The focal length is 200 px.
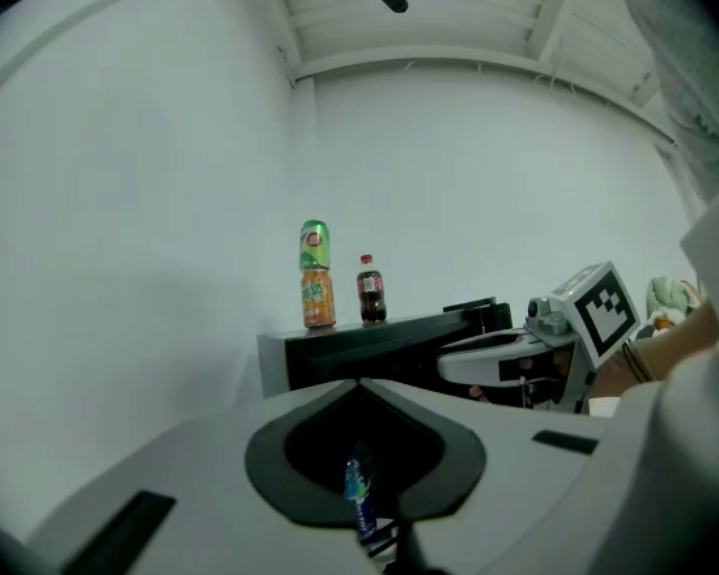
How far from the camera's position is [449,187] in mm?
829

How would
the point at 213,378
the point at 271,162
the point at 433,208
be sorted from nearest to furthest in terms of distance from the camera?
the point at 213,378
the point at 271,162
the point at 433,208

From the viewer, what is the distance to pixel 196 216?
34.3cm

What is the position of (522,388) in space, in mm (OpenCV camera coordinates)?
(172, 109, 164)

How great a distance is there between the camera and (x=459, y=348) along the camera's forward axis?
19.8 cm

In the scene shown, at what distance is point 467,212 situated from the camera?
0.808 metres

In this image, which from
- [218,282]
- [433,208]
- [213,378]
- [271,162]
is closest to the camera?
[213,378]

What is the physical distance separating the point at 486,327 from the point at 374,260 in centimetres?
53.6

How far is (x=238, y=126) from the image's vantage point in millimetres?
470

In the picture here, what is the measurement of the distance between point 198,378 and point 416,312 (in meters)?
0.728

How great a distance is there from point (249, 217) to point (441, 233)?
0.749m

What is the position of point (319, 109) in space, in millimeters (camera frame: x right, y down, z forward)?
(-247, -1134, 969)

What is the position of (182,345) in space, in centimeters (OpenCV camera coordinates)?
(-32.7, 11.2, 28.5)

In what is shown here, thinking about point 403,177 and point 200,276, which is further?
point 403,177

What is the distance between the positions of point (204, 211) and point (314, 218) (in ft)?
1.636

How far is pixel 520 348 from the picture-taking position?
0.452ft

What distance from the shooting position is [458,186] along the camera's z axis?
0.825 metres

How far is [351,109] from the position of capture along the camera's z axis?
94.7 cm

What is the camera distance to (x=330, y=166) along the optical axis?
895 mm

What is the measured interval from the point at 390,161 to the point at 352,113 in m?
0.467

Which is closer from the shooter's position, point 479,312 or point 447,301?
point 479,312

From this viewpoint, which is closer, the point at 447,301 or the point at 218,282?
the point at 218,282

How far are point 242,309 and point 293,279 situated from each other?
316 millimetres
